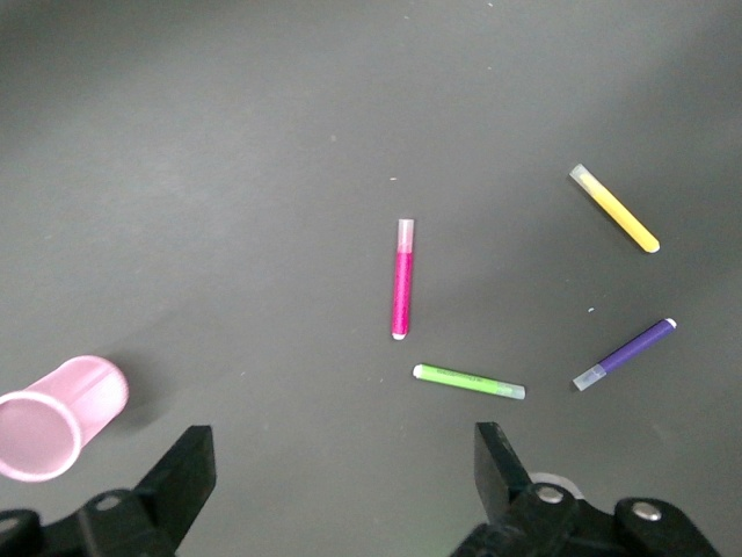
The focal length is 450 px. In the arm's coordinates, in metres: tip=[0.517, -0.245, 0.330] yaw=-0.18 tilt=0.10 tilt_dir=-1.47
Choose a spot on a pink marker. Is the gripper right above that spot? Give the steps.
Pink marker: at (402, 275)
Going straight down, the gripper lands at: (356, 283)
Gap right in the image ≈ 0.050 m
Gap up in the image ≈ 0.008 m
Image right, in the arm's axes = (cos(yaw), sin(yaw)) = (cos(-0.18), sin(-0.18)) = (0.984, -0.179)
Image up, in the arm's axes = (-sin(yaw), cos(yaw)) = (0.179, 0.984)
Move = gap right · image right + gap up · image up = 0.050 · (0.984, -0.179) + 0.008 · (0.179, 0.984) = (0.051, -0.001) m
Target = tip + move = (0.517, -0.245) + (0.051, -0.001) = (0.568, -0.246) m
Length of the move = √(0.051² + (-0.001)²) = 0.051 m
Lined up (within 0.02 m)? 0.051 ≥ 0.02, so no
